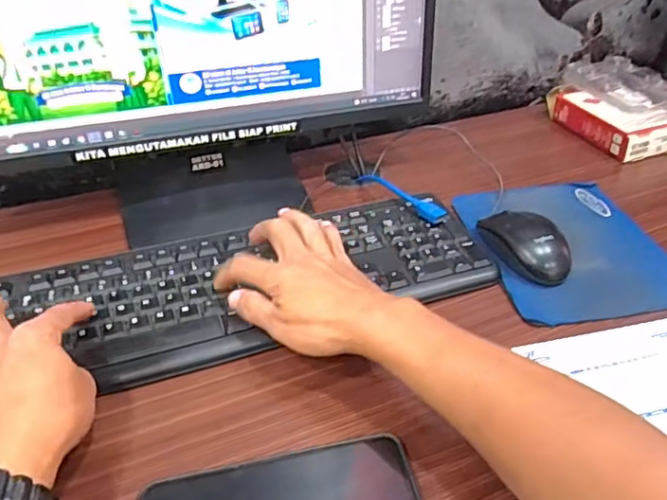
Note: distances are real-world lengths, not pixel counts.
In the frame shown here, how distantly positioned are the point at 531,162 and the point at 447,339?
522 millimetres

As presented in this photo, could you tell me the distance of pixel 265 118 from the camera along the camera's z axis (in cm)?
60.2

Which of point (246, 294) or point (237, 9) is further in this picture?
point (237, 9)

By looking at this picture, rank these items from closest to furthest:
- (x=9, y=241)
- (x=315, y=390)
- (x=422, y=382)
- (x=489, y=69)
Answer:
(x=422, y=382), (x=315, y=390), (x=9, y=241), (x=489, y=69)

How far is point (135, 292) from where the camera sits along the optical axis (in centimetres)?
49.5

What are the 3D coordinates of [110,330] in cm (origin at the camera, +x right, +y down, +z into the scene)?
(-17.0, 6.1, 46.1)

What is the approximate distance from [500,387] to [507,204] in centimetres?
33.5

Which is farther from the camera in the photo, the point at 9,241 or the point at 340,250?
the point at 9,241

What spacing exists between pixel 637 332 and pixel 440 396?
0.727 feet

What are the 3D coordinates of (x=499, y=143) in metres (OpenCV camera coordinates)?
(0.243, -0.155, 0.816)

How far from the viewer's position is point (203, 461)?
39.7 cm

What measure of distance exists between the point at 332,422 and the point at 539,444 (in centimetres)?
15.6

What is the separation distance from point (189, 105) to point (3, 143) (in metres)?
0.17

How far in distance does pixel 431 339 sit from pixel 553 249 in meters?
0.22

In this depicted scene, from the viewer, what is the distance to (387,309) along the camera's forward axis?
0.38 m

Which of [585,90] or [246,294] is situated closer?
[246,294]

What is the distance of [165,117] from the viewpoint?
1.867 feet

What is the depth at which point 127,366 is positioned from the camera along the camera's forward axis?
439 mm

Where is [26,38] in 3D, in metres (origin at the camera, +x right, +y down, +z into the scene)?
(-0.255, -0.178, 0.500)

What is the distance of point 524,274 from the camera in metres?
0.51

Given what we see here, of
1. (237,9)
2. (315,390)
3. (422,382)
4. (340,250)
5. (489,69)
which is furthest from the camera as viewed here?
(489,69)

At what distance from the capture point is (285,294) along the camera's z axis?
41.2 centimetres

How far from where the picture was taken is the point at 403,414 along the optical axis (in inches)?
15.88
